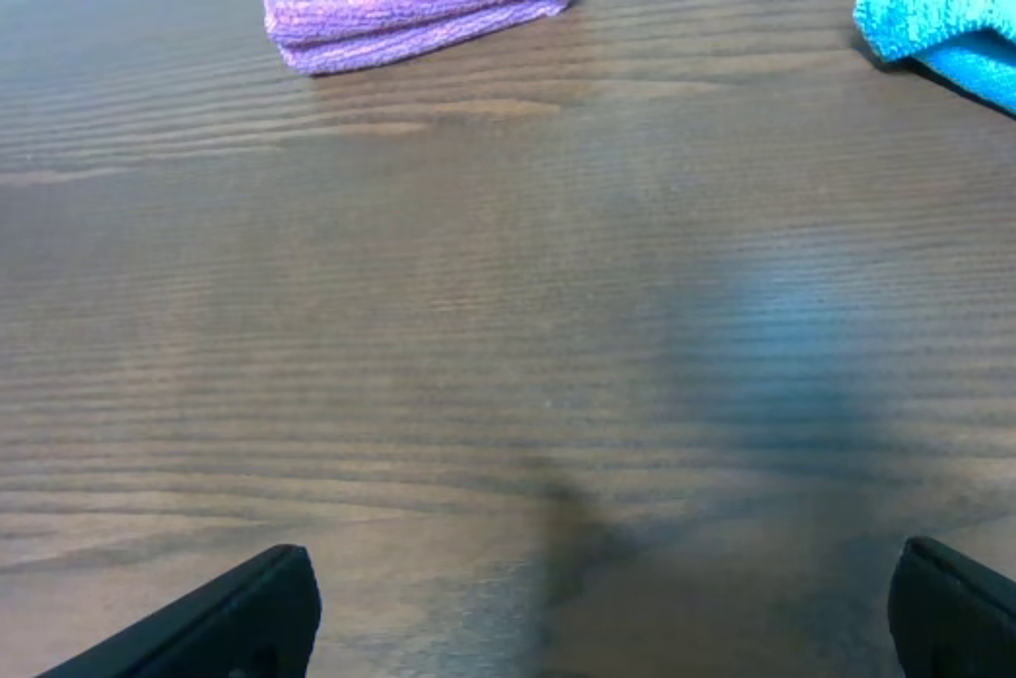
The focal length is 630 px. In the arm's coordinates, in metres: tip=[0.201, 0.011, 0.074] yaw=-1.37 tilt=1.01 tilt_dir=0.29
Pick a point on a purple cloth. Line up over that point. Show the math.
Purple cloth: at (335, 35)
Where the gripper would land: (631, 641)
Offset right in the picture ≈ -0.134 m
Offset up in the picture ≈ 0.263 m
Picture right, in the arm's axes = (cos(yaw), sin(yaw)) = (cos(-1.37), sin(-1.37)) = (0.199, -0.980)
Picture up, in the arm's axes = (-sin(yaw), cos(yaw)) = (0.980, 0.199)
Move = offset right · picture right + offset up · picture up = -0.134 · (0.199, -0.980) + 0.263 · (0.980, 0.199) = (0.231, 0.184) m
Target = tip + move = (0.201, 0.011) + (0.231, 0.184) = (0.432, 0.195) m
Length of the move = √(0.231² + 0.184²) = 0.295 m
Already lined up (within 0.02 m)? 0.295 ≥ 0.02, so no
